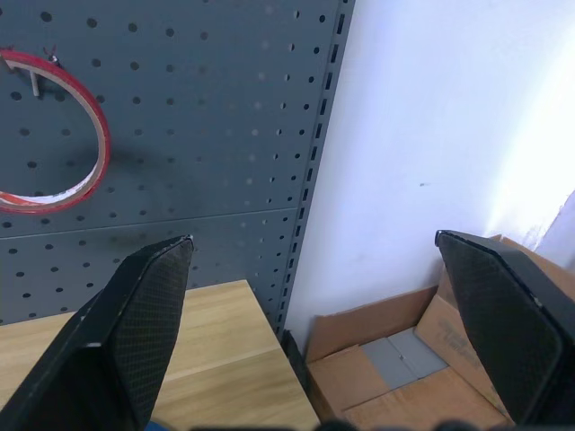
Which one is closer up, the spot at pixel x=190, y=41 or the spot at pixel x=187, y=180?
The spot at pixel x=190, y=41
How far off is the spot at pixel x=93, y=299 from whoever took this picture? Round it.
Roughly 7 cm
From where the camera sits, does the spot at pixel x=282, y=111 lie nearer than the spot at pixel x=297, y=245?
Yep
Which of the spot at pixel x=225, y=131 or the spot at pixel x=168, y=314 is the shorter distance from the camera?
The spot at pixel x=168, y=314
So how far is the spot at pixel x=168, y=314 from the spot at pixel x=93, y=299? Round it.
Roughly 2 cm
